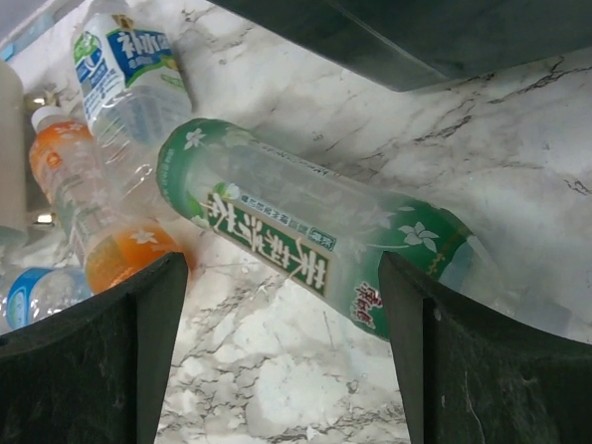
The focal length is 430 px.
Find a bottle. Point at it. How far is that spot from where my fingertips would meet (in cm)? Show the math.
Where the fingertips would meet: pixel (279, 261), depth ≈ 14.9 cm
Bottle: pixel (136, 103), depth ≈ 28.0 cm
Forward = object depth − fingertip depth = 28.0 − 14.9 = 13.1 cm
Right of the fingertips ≈ -9.9 cm
Down from the fingertips ≈ -8.7 cm
Distance = √(forward² + right² + down²) = √(13.1² + (-9.9)² + (-8.7)²) = 18.6 cm
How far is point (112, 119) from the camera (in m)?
0.284
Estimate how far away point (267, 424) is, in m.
0.275
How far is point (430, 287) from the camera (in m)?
0.108
